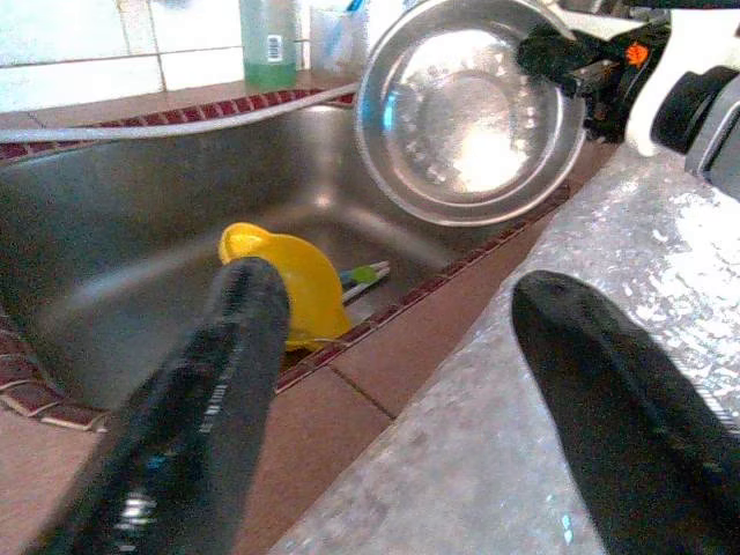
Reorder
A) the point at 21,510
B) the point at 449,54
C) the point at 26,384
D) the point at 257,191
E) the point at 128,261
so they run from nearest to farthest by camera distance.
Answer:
the point at 21,510 → the point at 26,384 → the point at 449,54 → the point at 128,261 → the point at 257,191

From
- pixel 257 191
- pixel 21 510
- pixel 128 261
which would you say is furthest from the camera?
pixel 257 191

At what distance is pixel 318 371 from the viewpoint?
0.654 feet

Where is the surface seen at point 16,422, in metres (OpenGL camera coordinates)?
(-0.128, -0.052, -0.168)

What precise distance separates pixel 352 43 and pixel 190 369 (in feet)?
1.95

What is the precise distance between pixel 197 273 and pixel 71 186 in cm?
13.5

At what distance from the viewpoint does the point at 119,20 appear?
0.44 meters

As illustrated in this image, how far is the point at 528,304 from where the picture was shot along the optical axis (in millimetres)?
97

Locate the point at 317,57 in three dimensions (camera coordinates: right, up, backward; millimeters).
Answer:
(-69, 279, -587)

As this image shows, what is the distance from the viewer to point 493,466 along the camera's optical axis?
0.458 feet

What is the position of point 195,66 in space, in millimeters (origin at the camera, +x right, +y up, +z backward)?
(-196, 235, -516)

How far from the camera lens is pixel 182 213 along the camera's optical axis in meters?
0.47

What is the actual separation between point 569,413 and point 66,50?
51.7 centimetres

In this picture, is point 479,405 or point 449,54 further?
point 449,54

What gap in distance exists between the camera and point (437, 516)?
0.13 m

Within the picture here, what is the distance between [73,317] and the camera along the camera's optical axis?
0.39m

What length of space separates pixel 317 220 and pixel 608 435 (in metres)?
0.53

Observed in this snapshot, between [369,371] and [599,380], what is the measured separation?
5.44 inches

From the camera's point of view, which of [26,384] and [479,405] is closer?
[479,405]

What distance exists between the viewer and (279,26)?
50.6cm

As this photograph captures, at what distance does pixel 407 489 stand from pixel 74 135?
39.6 cm

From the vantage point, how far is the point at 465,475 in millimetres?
136

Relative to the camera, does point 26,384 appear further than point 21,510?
Yes
